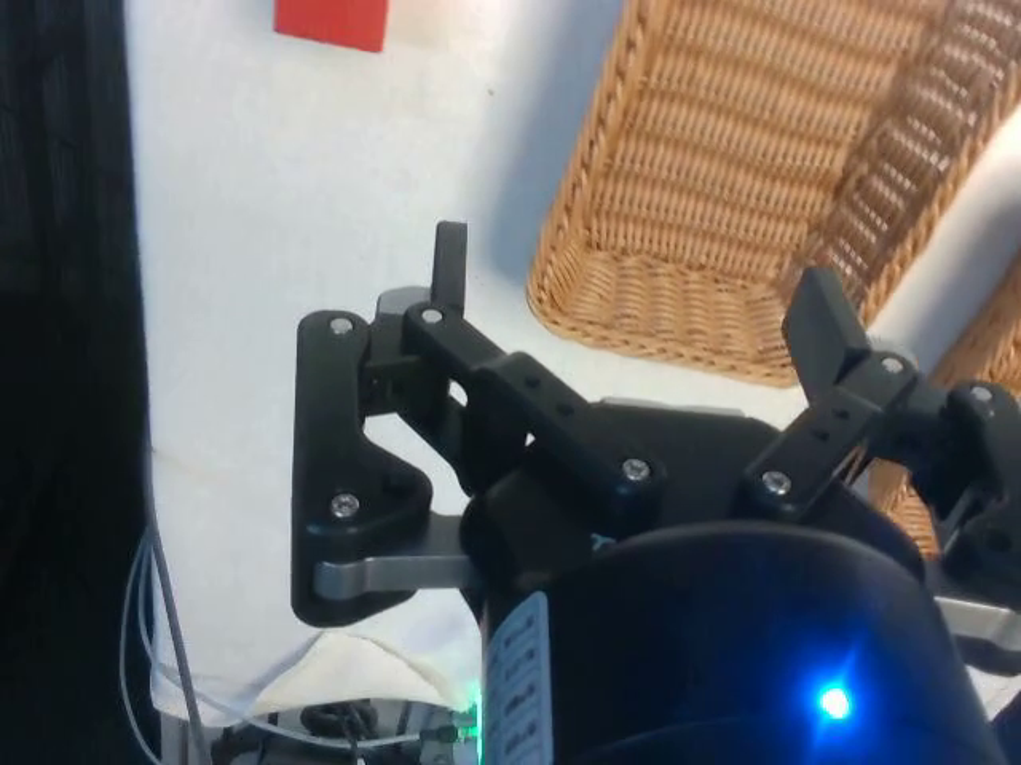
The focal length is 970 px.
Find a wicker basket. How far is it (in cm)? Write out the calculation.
Position in the image: (768, 139)
Edge pixels: (583, 125), (947, 203)
Span in the image = √((947 − 583)² + (203 − 125)²) = 372 px
True span ≈ 19.4 cm
Depth = focal length × true span / span in the image = 970 × 19.4 / 372 = 50.6 cm
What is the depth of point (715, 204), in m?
0.555
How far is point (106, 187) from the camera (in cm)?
132.3
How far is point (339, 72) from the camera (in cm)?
50.3
